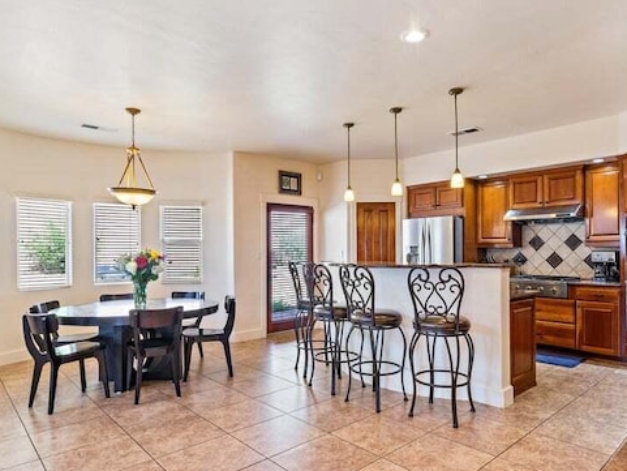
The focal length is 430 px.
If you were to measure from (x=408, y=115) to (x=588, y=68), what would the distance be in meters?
1.74

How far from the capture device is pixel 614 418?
305 cm

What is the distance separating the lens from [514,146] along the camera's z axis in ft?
17.6

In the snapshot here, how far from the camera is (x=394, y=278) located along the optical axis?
12.9ft

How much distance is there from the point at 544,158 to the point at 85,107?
508cm

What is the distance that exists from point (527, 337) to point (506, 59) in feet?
7.67

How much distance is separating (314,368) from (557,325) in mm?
2951

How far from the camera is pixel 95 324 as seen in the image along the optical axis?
3812mm

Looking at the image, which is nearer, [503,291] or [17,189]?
[503,291]

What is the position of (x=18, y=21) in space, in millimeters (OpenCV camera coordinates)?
(-1798, -1311, 2869)

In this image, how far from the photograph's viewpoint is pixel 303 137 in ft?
18.3

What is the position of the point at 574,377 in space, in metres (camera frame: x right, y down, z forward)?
(2.58, 1.40, 4.03)

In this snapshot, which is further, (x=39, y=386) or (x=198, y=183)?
(x=198, y=183)

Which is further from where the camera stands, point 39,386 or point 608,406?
point 39,386

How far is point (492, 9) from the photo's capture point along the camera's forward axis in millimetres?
2540

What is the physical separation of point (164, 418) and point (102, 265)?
3.30 metres

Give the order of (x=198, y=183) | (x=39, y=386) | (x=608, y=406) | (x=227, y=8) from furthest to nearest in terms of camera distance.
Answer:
(x=198, y=183) > (x=39, y=386) > (x=608, y=406) > (x=227, y=8)

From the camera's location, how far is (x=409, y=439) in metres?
2.86

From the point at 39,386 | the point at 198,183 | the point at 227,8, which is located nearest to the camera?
the point at 227,8

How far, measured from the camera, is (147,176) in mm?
6159

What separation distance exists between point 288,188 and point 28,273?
354cm

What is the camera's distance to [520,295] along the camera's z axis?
3.58 meters

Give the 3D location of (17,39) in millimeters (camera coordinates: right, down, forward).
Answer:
(-1964, -1304, 3116)
